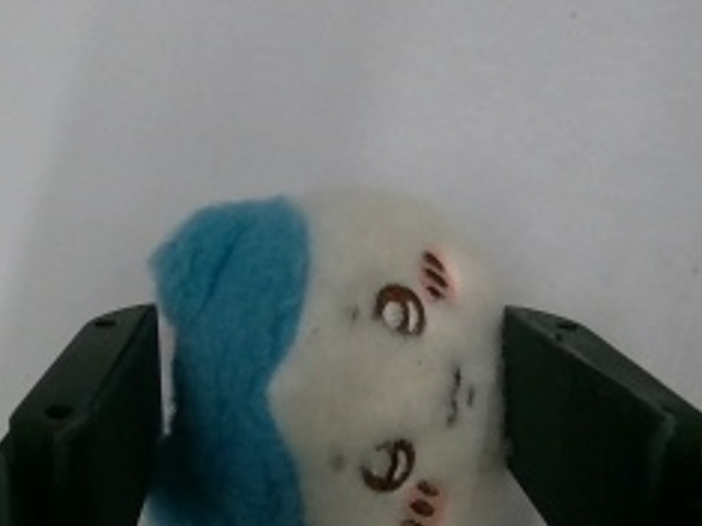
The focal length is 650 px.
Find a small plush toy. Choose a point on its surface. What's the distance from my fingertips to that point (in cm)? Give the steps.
Where the fingertips would meet: at (344, 361), depth ~ 11.2 cm
Small plush toy: at (327, 476), depth ~ 7.8 cm
Ahead = object depth - fingertip depth = 7.8 - 11.2 = -3.4 cm
Right of the fingertips ~ -0.5 cm
Down from the fingertips ~ 1.3 cm
Total distance = sqrt(ahead**2 + right**2 + down**2) = sqrt((-3.4)**2 + (-0.5)**2 + 1.3**2) = 3.7 cm
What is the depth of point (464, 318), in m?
0.085
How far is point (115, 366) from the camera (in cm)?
7.9
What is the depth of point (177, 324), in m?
0.083
